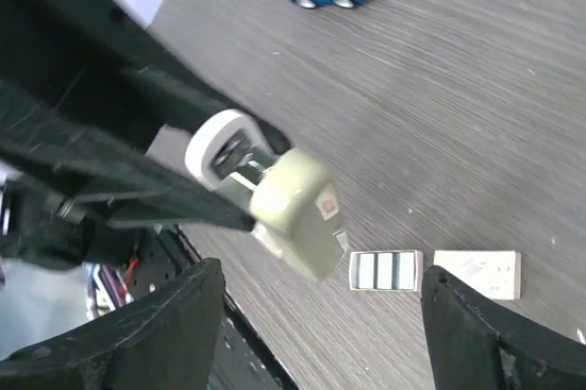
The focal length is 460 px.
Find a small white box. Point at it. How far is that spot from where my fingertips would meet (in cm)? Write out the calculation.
Where the fingertips would meet: at (320, 268), depth ≈ 14.9 cm
Small white box: at (385, 270), depth ≈ 34.1 cm
Forward = object depth − fingertip depth = 34.1 − 14.9 = 19.2 cm
Right of the fingertips ≈ 4.4 cm
Down from the fingertips ≈ 2.3 cm
Distance = √(forward² + right² + down²) = √(19.2² + 4.4² + 2.3²) = 19.8 cm
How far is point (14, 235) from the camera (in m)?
0.42
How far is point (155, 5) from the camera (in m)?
0.63
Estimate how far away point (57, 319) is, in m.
0.63
